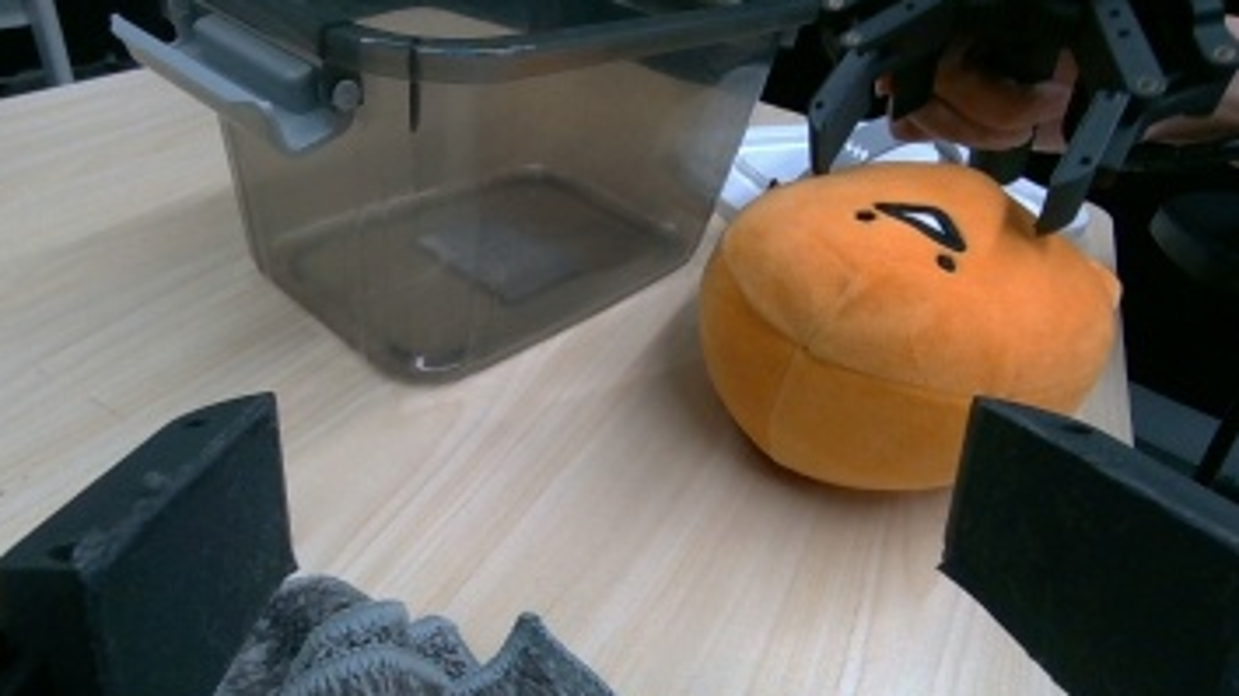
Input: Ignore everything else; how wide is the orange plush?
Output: 4.9 inches
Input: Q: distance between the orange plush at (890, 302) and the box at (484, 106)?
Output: 5.0 inches
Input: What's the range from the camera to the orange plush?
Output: 8.2 inches
